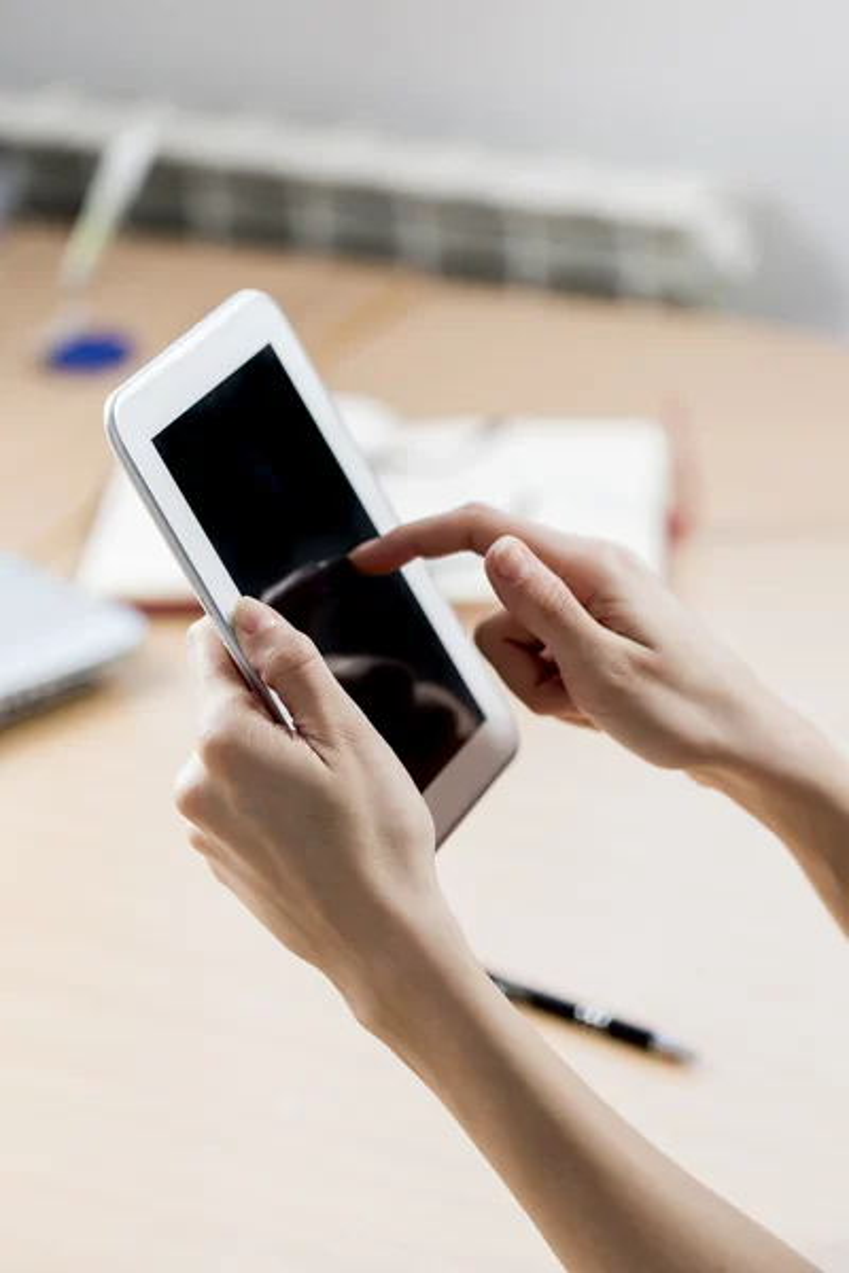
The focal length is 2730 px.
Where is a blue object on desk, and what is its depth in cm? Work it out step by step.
Position in the image: (88, 351)
Endpoints: (45, 357), (130, 346)
Apparent size = √((130 − 45)² + (357 − 346)²) = 86 px
Physical size ≈ 5.1 cm
Distance = focal length × physical size / apparent size = 2730 × 5.1 / 86 = 161.9 cm
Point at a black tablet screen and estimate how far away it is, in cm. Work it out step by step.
Position in the image: (306, 559)
Endpoints: (209, 393), (451, 758)
Apparent size = √((451 − 209)² + (758 − 393)²) = 438 px
Physical size ≈ 17.1 cm
Distance = focal length × physical size / apparent size = 2730 × 17.1 / 438 = 106.6 cm
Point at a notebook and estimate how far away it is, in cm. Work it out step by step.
Position in the image: (438, 482)
Endpoints: (85, 550), (671, 461)
Apparent size = √((671 − 85)² + (550 − 461)²) = 593 px
Physical size ≈ 30.2 cm
Distance = focal length × physical size / apparent size = 2730 × 30.2 / 593 = 139.0 cm
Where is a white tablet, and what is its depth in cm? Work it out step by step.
Position in the image: (298, 542)
Endpoints: (166, 351), (484, 788)
Apparent size = √((484 − 166)² + (788 − 351)²) = 540 px
Physical size ≈ 21.1 cm
Distance = focal length × physical size / apparent size = 2730 × 21.1 / 540 = 106.7 cm
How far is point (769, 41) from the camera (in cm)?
172.2
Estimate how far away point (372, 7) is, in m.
1.848
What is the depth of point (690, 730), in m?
1.054
